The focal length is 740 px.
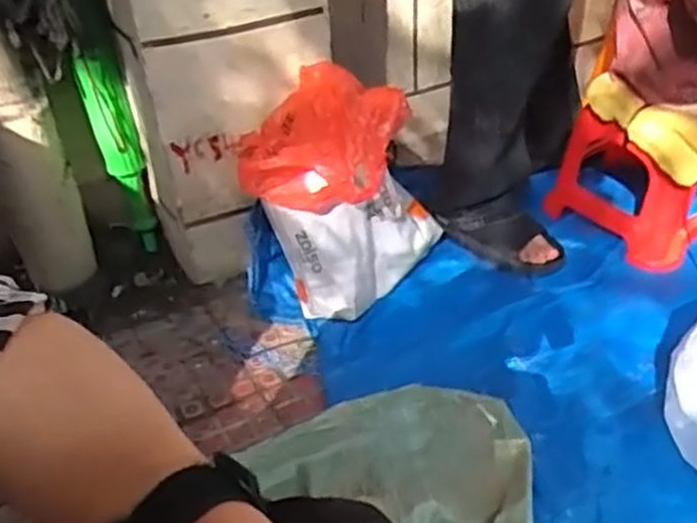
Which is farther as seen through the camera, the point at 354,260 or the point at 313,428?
the point at 354,260

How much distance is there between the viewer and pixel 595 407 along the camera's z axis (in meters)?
1.077

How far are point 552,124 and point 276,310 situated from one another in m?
0.614

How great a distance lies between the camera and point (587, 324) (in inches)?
47.50

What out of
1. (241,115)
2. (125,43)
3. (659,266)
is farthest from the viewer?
(659,266)

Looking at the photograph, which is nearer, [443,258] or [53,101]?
[53,101]

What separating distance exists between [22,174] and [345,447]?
0.638m

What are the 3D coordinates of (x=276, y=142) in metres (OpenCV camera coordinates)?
(-0.101, -0.170, 1.105)

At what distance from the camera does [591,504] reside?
936 millimetres

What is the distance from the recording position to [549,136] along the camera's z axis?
139.4 cm

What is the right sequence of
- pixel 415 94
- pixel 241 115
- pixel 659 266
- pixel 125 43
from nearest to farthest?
pixel 125 43 → pixel 241 115 → pixel 659 266 → pixel 415 94

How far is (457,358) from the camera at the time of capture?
113.5 cm

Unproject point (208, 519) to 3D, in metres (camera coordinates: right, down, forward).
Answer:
(-0.044, 0.083, 0.235)

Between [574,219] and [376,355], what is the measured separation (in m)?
0.520

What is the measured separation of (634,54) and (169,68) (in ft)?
2.404

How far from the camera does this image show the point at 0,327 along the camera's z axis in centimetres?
30.0

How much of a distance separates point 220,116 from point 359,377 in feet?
1.526

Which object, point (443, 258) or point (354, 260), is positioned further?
point (443, 258)

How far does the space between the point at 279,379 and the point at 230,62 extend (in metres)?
0.480

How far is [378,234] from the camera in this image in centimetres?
121.4

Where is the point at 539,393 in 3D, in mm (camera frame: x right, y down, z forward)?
(291, 201, 1094)

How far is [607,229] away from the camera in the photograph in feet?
4.454

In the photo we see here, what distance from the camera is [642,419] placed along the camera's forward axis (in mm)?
1032
